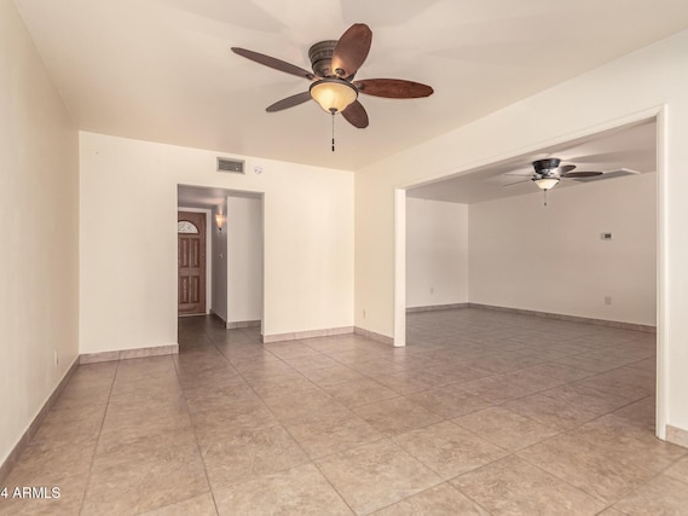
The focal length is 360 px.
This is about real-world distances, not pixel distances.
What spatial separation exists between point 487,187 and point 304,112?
195 inches

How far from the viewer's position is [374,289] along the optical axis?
5553mm

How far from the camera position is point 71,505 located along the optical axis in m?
1.85

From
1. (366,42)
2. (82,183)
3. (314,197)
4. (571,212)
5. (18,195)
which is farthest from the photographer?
(571,212)

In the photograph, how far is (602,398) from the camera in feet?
10.1

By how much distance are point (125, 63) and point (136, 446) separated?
277 cm

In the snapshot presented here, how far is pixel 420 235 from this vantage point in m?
8.82

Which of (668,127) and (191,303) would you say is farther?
(191,303)

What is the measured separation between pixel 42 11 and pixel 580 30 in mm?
3358

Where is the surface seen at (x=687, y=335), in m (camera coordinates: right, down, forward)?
(2.23, 0.50, 2.23)

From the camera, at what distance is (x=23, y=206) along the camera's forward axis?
7.99 feet

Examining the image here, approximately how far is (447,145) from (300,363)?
3.10m

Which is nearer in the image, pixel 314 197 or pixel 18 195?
pixel 18 195

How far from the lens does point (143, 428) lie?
2.70 meters

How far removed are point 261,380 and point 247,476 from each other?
1707 millimetres

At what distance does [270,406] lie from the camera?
3.04 m

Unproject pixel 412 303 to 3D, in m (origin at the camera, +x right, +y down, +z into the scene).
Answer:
(1.70, 1.13, 8.71)

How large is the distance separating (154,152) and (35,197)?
2.24m

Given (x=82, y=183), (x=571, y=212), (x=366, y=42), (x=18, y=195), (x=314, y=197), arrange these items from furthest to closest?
1. (x=571, y=212)
2. (x=314, y=197)
3. (x=82, y=183)
4. (x=18, y=195)
5. (x=366, y=42)

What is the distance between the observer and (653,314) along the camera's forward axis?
592cm

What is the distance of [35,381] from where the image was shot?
8.83 feet

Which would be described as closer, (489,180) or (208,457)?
(208,457)

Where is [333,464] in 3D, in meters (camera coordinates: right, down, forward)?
(-0.06, 1.23, 2.14)
